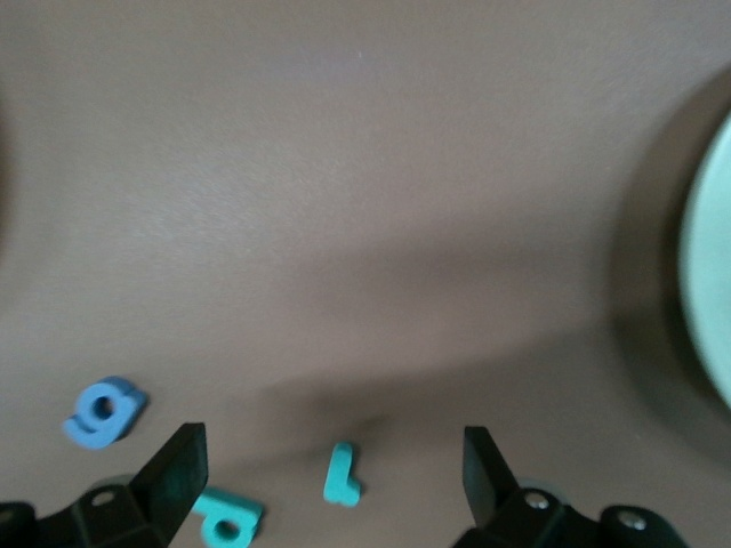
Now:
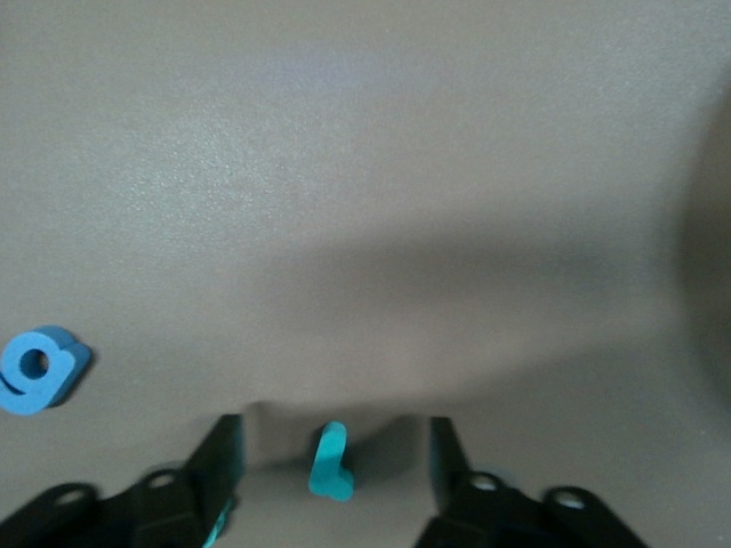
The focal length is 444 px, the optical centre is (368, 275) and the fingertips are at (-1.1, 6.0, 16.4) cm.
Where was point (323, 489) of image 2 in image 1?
[336, 495]
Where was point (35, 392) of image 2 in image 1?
[104, 430]
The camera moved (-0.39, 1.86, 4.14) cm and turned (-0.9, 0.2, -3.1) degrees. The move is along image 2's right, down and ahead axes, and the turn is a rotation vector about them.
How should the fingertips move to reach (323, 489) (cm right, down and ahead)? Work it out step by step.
Match in image 1: (336, 495)
Lens distortion: small
Without the rotation = (336, 495) rotated by (0.9, -0.2, 3.1) degrees = (323, 484)
Parallax in y = 484 - 489 = -5 px, too small to triangulate
Depth: about 15.8 cm
Right of the camera = (x - centre x) * depth / focal length = (323 - 368) * 15.8 / 444 = -1.6 cm
Down from the camera = (y - centre y) * depth / focal length = (489 - 275) * 15.8 / 444 = 7.6 cm
Offset = (right, down, depth) - fingertips = (-1.6, 7.6, 15.8) - (-1.1, 6.0, 16.4) = (-0.5, 1.6, -0.6) cm
Between the fingers? maybe
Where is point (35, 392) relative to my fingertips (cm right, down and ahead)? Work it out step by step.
Match in image 1: (104, 430)
Lens distortion: small
Without the rotation = (104, 430) rotated by (0.9, -0.2, 3.1) degrees = (95, 408)
Parallax in x = 95 - 35 = 60 px
Pixels from centre = 95 - 368 = -273 px
Depth = (focal length * move right - pixels from centre * move ahead) / parallax = (444 * (-0.39) - (-273) * 4.14) / 60 = (-173.16 - (-1130.22)) / 60 = 957.06 / 60 = 16.0 cm
Right of the camera: about -12.2 cm
Down from the camera: about 4.2 cm
Offset = (right, down, depth) - fingertips = (-12.2, 4.2, 16.0) - (-1.1, 6.0, 16.4) = (-11.1, -1.8, -0.4) cm
Between the fingers? no
